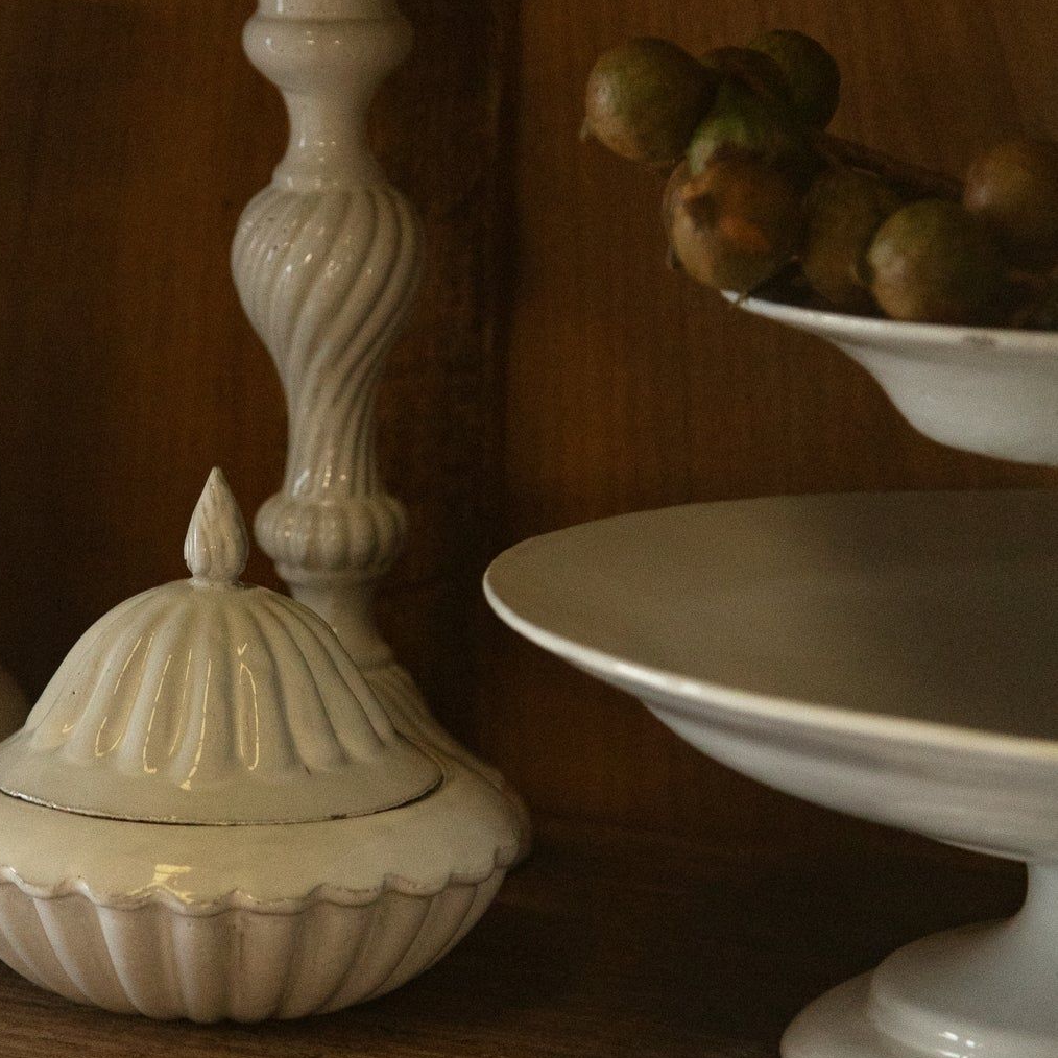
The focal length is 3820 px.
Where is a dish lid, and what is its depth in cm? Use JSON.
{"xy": [211, 704], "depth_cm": 88.0}
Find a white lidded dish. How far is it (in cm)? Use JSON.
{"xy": [217, 811], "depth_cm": 86.6}
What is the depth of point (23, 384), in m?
1.112
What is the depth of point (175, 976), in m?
0.866
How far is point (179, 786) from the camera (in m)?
0.873
